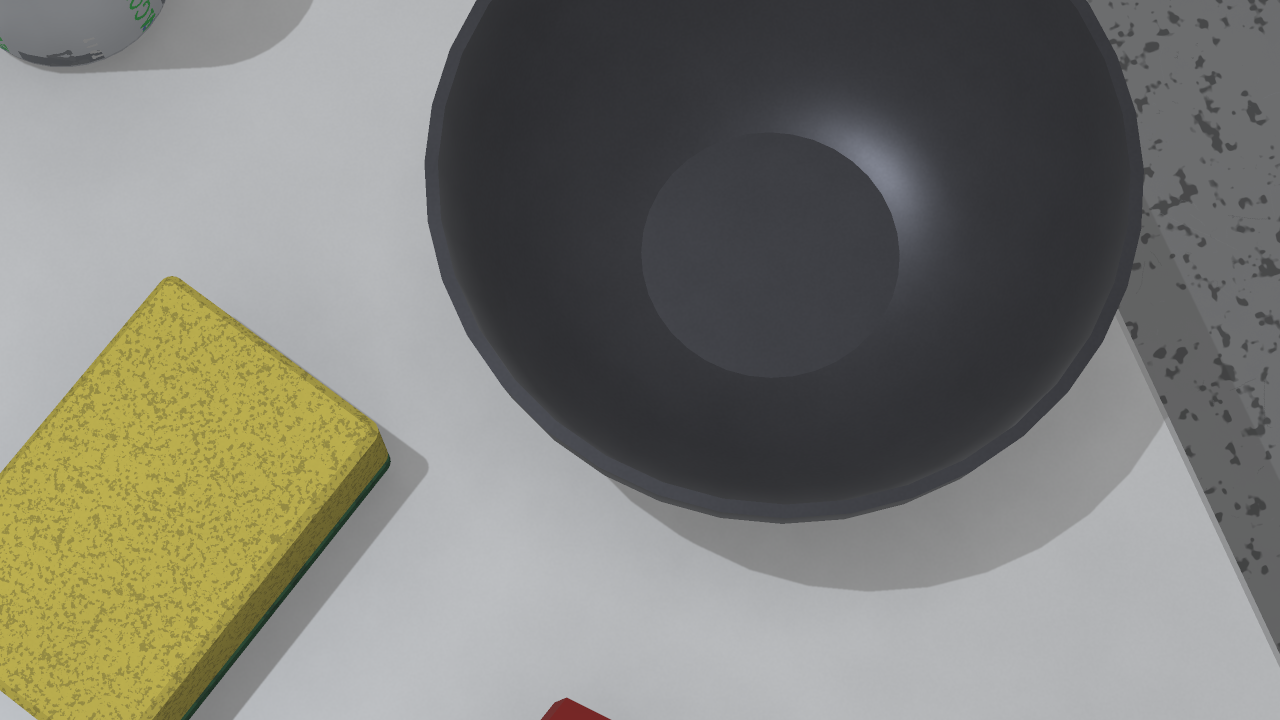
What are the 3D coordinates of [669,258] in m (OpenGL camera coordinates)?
(0.007, 0.025, -0.611)

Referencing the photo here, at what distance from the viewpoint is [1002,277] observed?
0.596 meters

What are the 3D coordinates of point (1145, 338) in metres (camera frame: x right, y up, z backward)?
(0.279, 0.012, -1.369)

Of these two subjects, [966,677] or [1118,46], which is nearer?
[966,677]

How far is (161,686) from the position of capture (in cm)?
55.4

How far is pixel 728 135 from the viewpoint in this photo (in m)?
0.620

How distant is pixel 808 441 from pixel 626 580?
0.179 feet

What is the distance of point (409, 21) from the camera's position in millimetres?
633

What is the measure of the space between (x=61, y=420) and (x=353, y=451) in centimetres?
6.8

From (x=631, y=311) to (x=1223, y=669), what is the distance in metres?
0.165

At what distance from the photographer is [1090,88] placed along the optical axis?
571 mm

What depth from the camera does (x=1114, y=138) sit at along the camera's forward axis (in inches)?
22.12

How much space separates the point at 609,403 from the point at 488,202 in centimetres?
5.5

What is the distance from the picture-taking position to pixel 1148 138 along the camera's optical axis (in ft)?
4.599

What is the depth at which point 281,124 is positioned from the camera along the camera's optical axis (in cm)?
62.5

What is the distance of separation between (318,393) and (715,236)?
10.8 centimetres

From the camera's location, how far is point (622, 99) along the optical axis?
0.612 meters

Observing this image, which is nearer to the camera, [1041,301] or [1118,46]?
[1041,301]

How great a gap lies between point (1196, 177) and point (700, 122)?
0.832 metres

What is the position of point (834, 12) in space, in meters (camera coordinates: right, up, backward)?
(0.048, 0.085, -0.611)

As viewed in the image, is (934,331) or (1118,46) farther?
(1118,46)
